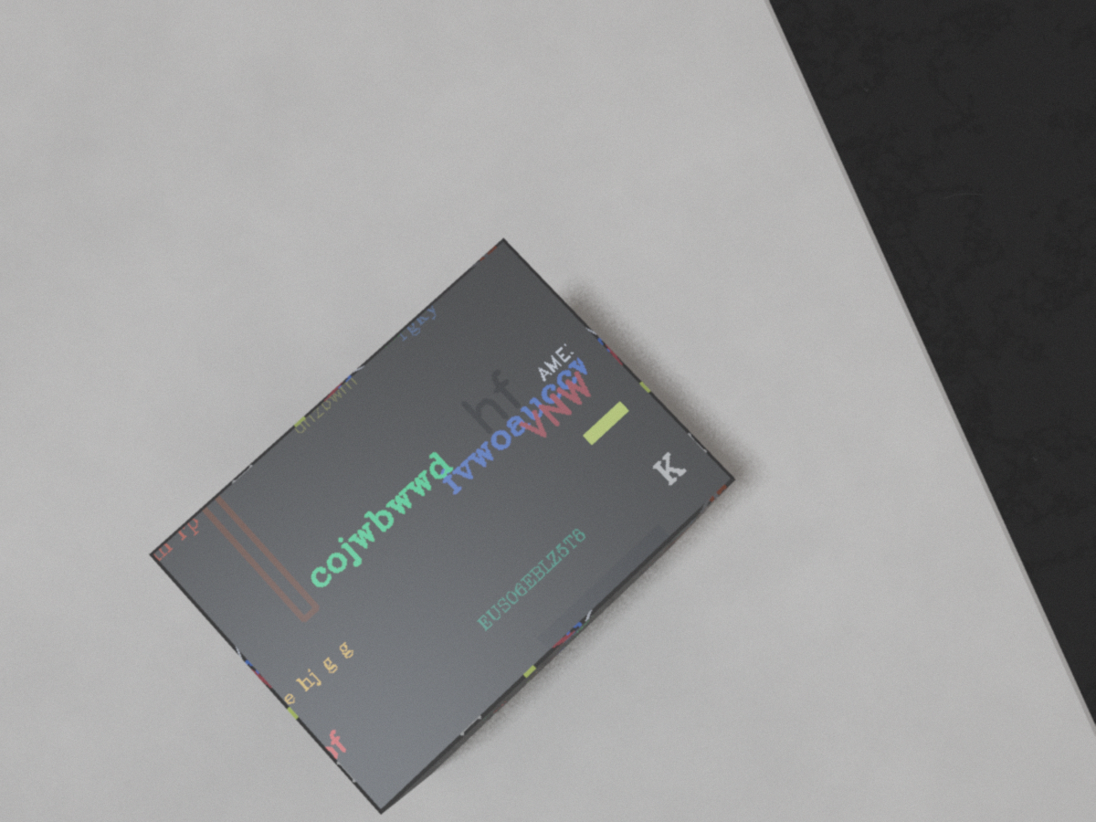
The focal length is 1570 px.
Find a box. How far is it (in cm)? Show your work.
Position in the image: (442, 524)
Edge pixels: (266, 685), (625, 364)
Span in the image = sqrt((625 - 266)^2 + (685 - 364)^2) = 482 px
Actual span ≈ 9.2 cm
Distance from the camera = focal length * actual span / span in the image = 1570 * 9.2 / 482 = 30.0 cm
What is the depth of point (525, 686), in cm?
44.9
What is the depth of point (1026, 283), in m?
1.21
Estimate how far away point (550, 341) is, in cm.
30.9
